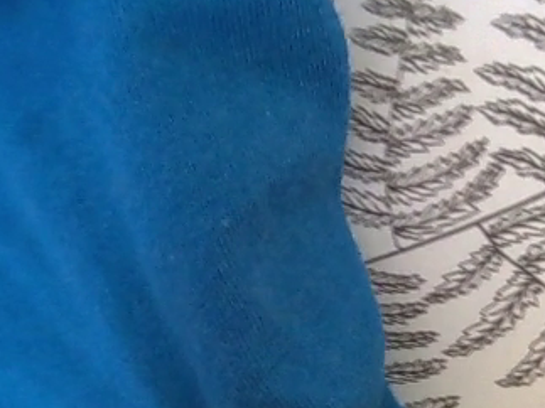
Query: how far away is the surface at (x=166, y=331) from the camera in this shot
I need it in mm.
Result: 92 mm
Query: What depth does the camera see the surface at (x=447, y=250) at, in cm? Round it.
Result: 9 cm
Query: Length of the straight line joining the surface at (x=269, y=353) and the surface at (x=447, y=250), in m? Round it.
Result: 0.03 m
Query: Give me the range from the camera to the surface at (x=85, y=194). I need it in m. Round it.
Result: 0.09 m
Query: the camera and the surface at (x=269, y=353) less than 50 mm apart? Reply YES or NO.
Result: NO
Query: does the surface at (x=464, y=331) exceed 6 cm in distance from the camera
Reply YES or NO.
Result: YES
